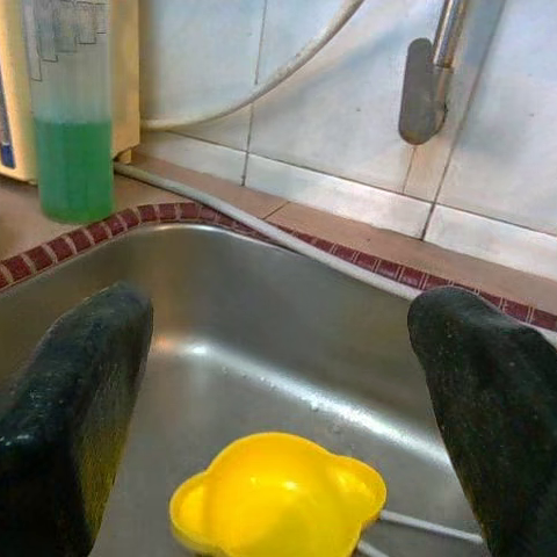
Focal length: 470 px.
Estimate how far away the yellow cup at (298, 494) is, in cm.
31.8
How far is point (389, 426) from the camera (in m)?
0.403
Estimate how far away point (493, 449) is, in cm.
7.0
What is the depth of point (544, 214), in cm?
37.5
